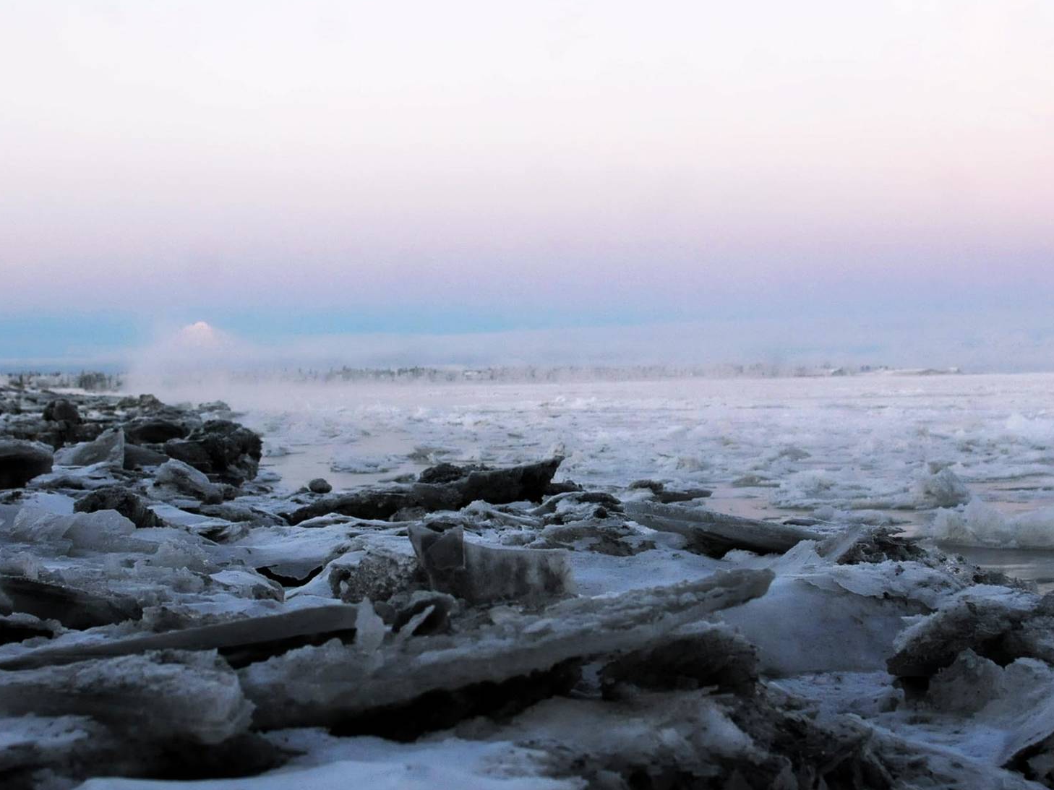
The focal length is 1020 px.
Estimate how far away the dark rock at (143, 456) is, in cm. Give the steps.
Opposite edges: (123, 458), (168, 458)
Actual size ≈ 35.0 cm
Apparent size = 168 − 123 = 45 px
Depth = focal length × actual size / apparent size = 1020 × 35.0 / 45 = 793.3 cm
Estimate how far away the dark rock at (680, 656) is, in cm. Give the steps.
Opposite edges: (600, 670), (759, 670)
Actual size ≈ 26.4 cm
Apparent size = 759 − 600 = 159 px
Depth = focal length × actual size / apparent size = 1020 × 26.4 / 159 = 169.4 cm
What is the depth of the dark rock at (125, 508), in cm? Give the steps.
Opposite edges: (75, 501), (163, 524)
Actual size ≈ 39.6 cm
Apparent size = √((163 − 75)² + (524 − 501)²) = 91 px
Depth = focal length × actual size / apparent size = 1020 × 39.6 / 91 = 443.9 cm
